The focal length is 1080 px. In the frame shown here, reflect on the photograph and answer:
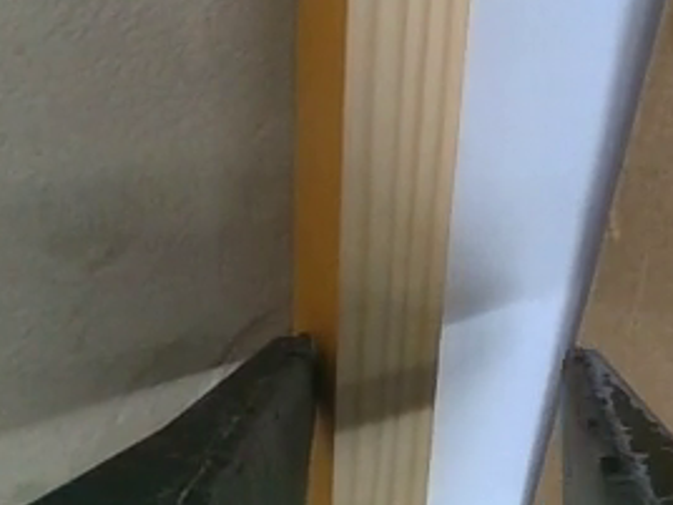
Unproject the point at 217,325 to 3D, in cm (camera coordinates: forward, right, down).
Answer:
(15.4, -1.6, 1.0)

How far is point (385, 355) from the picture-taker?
0.147 m

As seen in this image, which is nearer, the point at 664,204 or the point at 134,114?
the point at 134,114

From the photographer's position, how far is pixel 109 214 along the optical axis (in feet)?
0.457

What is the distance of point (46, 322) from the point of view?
145 millimetres

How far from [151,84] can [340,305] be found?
36mm

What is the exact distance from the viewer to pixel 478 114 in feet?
0.478

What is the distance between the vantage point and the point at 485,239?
157mm

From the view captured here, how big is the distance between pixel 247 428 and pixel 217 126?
42 millimetres

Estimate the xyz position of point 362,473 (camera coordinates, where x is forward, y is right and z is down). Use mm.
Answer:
(155, 4, 31)

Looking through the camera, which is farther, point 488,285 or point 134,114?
point 488,285

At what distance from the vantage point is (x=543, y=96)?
0.148 m

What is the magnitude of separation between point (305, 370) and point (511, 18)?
0.173ft

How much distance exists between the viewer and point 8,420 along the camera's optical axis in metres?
0.151

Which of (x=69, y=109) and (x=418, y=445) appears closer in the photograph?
(x=69, y=109)

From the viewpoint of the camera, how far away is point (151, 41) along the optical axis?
129 millimetres

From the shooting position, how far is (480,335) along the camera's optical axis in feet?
0.543

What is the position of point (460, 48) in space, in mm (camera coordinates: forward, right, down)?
(130, 15, -25)

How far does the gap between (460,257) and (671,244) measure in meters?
0.035
